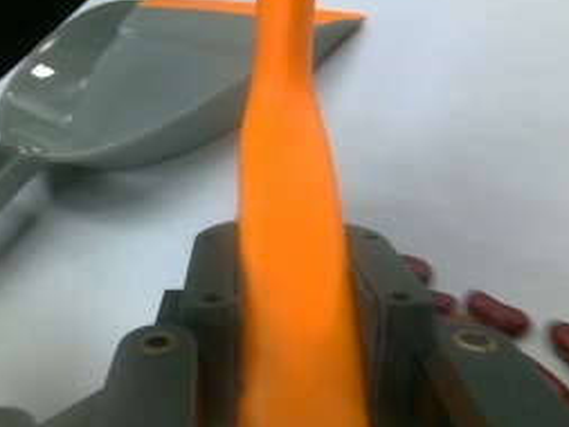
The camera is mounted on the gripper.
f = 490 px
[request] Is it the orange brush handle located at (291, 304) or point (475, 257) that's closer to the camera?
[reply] the orange brush handle located at (291, 304)
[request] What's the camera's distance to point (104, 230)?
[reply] 21.5 cm
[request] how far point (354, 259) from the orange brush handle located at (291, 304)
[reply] 1.6 cm
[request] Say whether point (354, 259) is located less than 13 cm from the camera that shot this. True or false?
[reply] true
